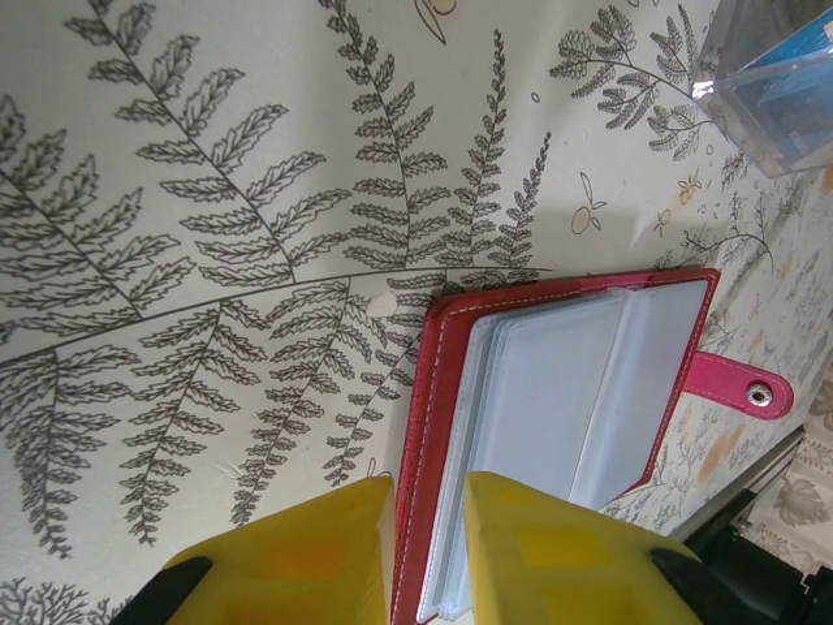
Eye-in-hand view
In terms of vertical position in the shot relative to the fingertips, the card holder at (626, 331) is further up.
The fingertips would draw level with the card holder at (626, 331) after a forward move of 7.4 centimeters.
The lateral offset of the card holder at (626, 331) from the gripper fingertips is 6.4 centimeters right.
